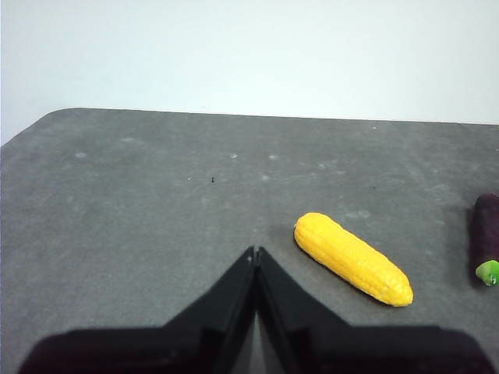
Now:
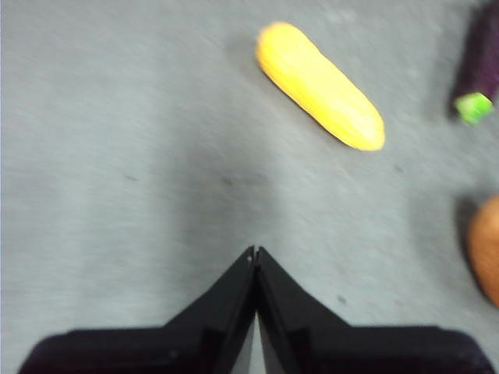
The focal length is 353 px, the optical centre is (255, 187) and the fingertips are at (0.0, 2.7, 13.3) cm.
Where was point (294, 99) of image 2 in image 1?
[328, 267]
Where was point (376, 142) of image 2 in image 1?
[405, 295]
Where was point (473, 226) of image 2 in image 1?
out of view
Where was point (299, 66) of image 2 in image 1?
[329, 237]
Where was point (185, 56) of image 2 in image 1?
[237, 238]
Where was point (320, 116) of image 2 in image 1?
[351, 276]
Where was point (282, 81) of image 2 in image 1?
[316, 251]
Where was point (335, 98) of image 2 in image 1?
[362, 258]
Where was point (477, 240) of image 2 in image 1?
out of view
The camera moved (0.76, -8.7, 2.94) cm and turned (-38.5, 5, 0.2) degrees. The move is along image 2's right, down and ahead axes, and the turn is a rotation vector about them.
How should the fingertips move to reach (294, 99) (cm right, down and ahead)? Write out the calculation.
In image 1: (328, 267)
Lens distortion: small
With the camera's turn undone = (328, 267) rotated by (38.5, -5, -0.2) degrees = (300, 17)
Parallax in y = 17 - 99 = -82 px
Pixels from centre = 17 - 187 = -170 px
Depth = (focal length · move down - pixels from centre · move ahead) / parallax = (353 · (-8.7) - (-170) · 2.94) / (-82) = (-3071.1 - (-499.8)) / (-82) = -2571.3 / (-82) = 31.4 cm
Right of the camera = (x - centre x) · depth / focal length = (294 - 255) · 31.4 / 353 = 3.5 cm
Down from the camera = (y - centre y) · depth / focal length = (99 - 187) · 31.4 / 353 = -7.8 cm
Offset = (right, down, depth) - fingertips = (3.5, -7.8, 31.4) - (0.0, 2.7, 13.3) = (3.5, -10.5, 18.1) cm
Between the fingers? no
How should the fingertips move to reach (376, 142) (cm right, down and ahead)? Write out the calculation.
In image 1: (405, 295)
Lens distortion: small
With the camera's turn undone = (405, 295) rotated by (38.5, -5, -0.2) degrees = (372, 48)
Parallax in y = 48 - 142 = -94 px
Pixels from centre = 48 - 187 = -139 px
Depth = (focal length · move down - pixels from centre · move ahead) / parallax = (353 · (-8.7) - (-139) · 2.94) / (-94) = (-3071.1 - (-408.66)) / (-94) = -2662.44 / (-94) = 28.3 cm
Right of the camera = (x - centre x) · depth / focal length = (376 - 255) · 28.3 / 353 = 9.7 cm
Down from the camera = (y - centre y) · depth / focal length = (142 - 187) · 28.3 / 353 = -3.6 cm
Offset = (right, down, depth) - fingertips = (9.7, -3.6, 28.3) - (0.0, 2.7, 13.3) = (9.7, -6.3, 15.0) cm
Between the fingers? no
